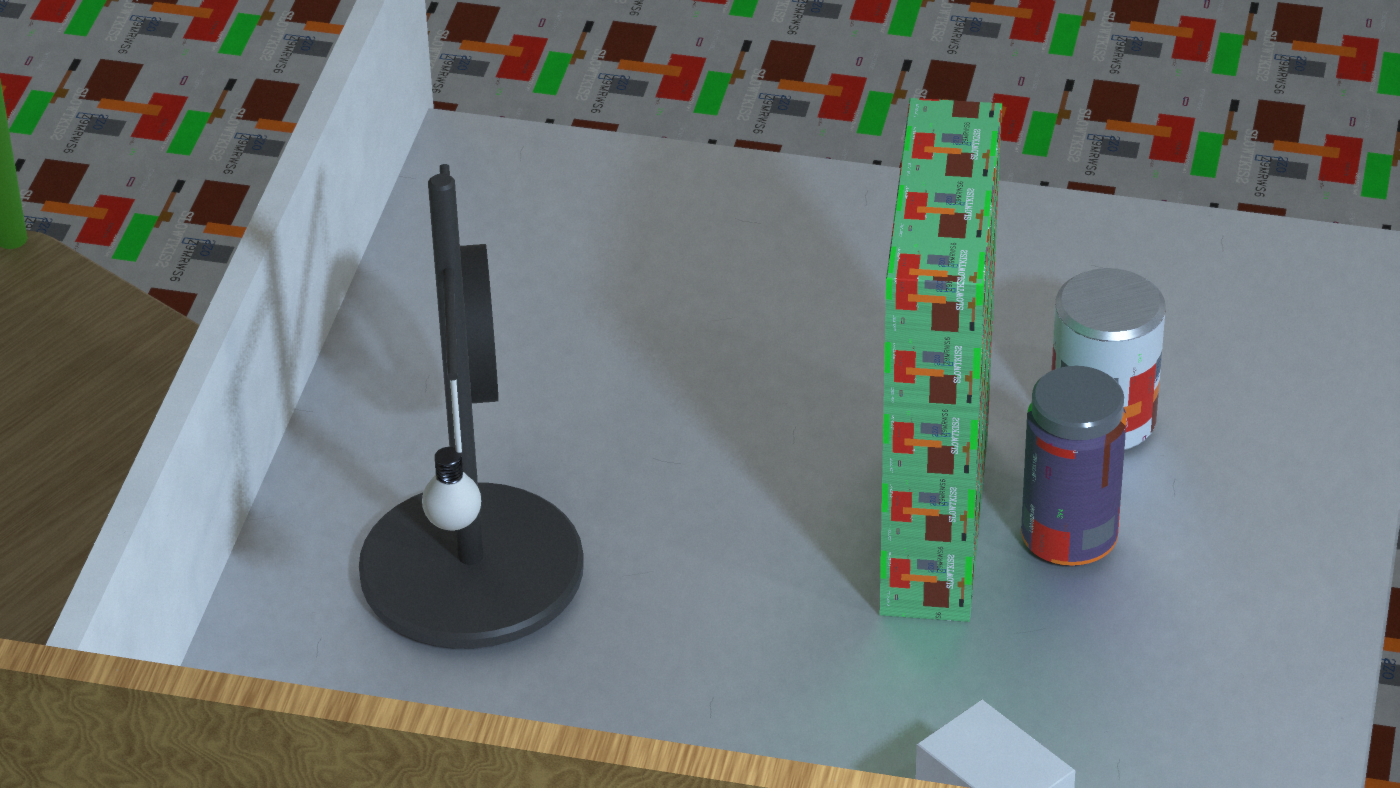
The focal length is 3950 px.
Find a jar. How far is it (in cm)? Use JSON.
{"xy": [1073, 465], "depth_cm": 255.9}
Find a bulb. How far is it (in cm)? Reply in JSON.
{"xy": [450, 493], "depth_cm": 241.1}
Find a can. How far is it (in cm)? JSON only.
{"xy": [1114, 338], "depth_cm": 263.5}
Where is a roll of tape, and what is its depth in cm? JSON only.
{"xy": [479, 323], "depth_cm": 260.2}
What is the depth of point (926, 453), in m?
2.49
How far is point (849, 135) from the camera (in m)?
4.45
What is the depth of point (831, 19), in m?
4.62
